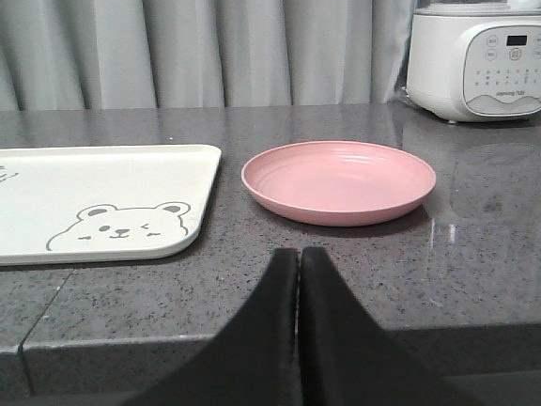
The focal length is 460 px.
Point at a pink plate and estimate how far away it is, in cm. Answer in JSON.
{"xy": [314, 182], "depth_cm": 50.2}
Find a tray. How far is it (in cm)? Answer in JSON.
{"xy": [99, 203], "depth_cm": 46.7}
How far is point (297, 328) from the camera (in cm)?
9.9
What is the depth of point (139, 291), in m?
0.34
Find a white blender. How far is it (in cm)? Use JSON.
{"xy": [485, 49], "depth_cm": 67.2}
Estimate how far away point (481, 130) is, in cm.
71.5
